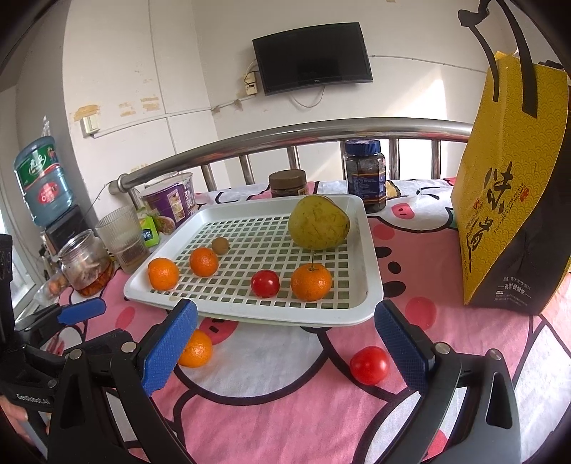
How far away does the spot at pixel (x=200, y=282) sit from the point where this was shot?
266 mm
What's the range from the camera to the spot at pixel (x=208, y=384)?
154 mm
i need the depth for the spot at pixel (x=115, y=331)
99 mm
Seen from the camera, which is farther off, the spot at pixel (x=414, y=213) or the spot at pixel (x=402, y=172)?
the spot at pixel (x=402, y=172)
